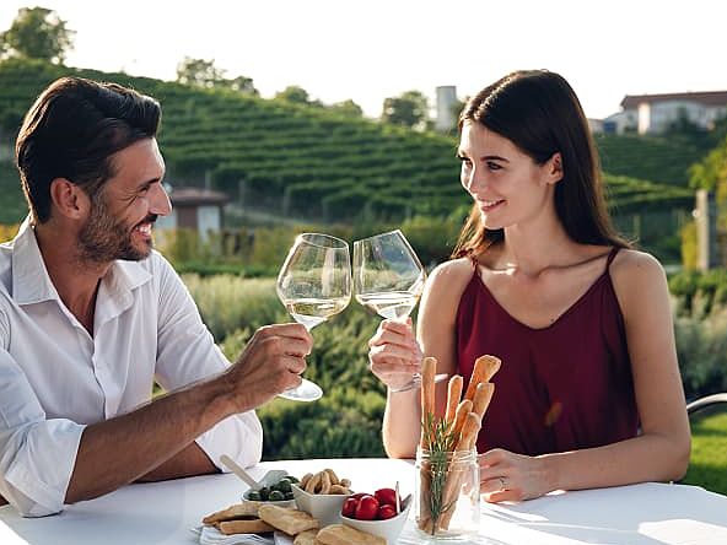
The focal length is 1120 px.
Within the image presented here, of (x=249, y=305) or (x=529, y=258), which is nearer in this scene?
(x=529, y=258)

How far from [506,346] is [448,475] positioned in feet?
2.71

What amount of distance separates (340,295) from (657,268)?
86 cm

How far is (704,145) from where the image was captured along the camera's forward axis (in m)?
26.0

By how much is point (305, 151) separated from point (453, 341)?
53.9 ft

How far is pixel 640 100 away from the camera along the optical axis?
1956 cm

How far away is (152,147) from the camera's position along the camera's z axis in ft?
7.07

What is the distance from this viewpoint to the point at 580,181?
239 centimetres

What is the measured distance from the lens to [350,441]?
15.2 feet

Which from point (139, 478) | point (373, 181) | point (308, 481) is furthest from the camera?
point (373, 181)

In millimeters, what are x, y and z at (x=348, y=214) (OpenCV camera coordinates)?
(-262, -992, 19039)

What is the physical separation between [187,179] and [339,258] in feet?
45.6

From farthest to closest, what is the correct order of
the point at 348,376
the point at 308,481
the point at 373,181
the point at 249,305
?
1. the point at 373,181
2. the point at 249,305
3. the point at 348,376
4. the point at 308,481

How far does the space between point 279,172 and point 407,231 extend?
190 inches

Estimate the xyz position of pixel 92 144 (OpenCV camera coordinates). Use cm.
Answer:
(-51, -24, 209)

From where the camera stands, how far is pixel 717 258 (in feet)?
42.2

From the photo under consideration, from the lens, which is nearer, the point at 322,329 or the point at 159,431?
the point at 159,431

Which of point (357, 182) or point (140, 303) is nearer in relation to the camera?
point (140, 303)

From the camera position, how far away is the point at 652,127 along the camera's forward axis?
26.7 meters

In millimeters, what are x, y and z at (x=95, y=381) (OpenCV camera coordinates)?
(-515, 209, 2129)

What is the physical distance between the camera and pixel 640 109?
22378 mm

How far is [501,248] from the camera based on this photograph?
8.44 ft

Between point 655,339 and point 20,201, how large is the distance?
7994 mm
